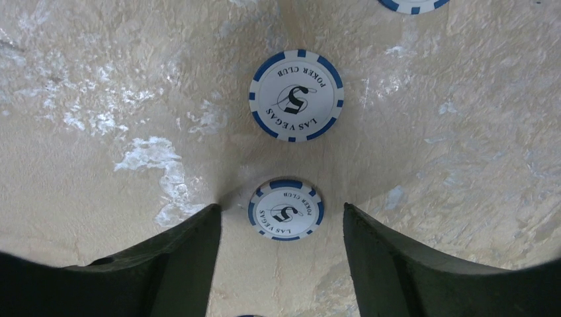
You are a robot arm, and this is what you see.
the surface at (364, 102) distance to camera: 13 centimeters
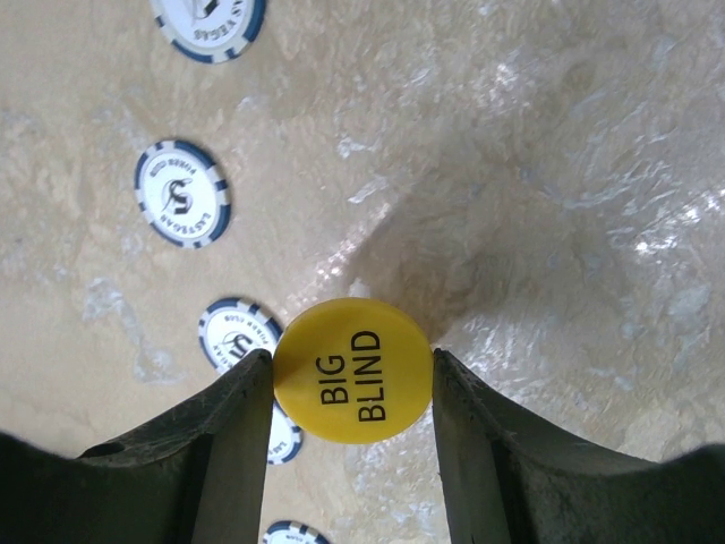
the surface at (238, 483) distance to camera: 9 centimeters
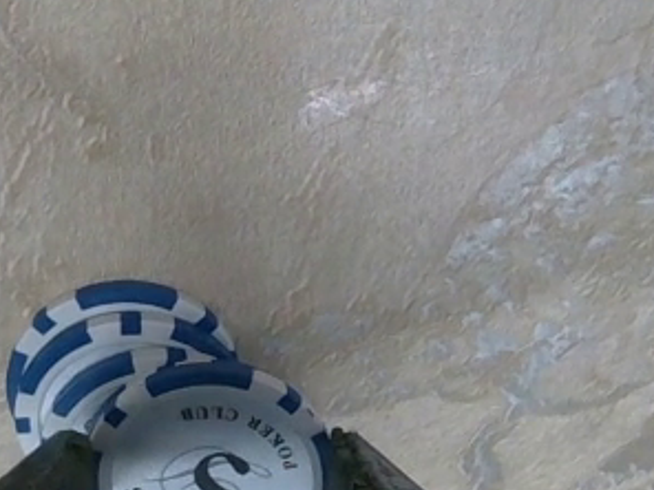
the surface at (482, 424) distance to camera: 18 centimeters
